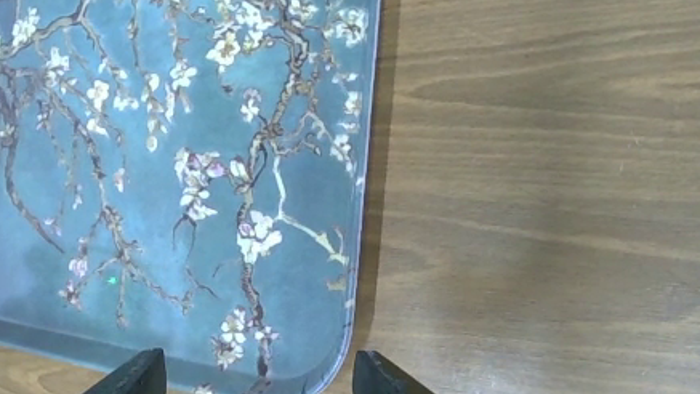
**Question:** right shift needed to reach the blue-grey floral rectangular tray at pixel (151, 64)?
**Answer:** No.

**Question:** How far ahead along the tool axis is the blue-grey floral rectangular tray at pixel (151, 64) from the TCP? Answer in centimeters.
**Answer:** Around 21.1 centimeters.

